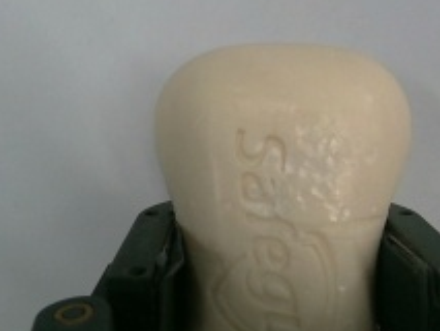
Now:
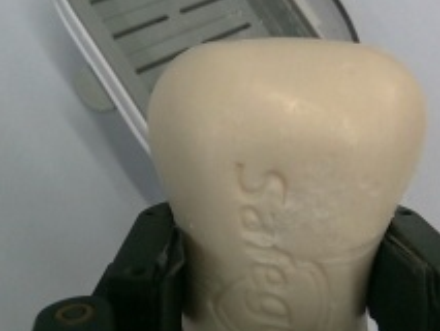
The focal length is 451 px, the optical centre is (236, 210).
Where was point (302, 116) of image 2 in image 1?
moved
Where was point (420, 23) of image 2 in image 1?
out of view
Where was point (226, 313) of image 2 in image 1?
moved
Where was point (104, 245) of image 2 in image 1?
out of view
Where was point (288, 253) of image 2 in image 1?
moved
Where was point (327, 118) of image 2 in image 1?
moved
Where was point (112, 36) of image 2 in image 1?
out of view
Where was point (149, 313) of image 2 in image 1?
on the gripper
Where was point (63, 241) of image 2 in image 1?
out of view
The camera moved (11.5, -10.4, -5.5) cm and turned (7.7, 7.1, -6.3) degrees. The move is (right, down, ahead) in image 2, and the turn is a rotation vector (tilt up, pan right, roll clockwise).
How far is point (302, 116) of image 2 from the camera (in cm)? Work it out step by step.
Same point in image 1: it moved, so can't triangulate
Depth: about 6.6 cm
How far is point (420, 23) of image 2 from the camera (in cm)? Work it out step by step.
Same point in image 1: out of view, so can't triangulate
Depth: about 23.1 cm
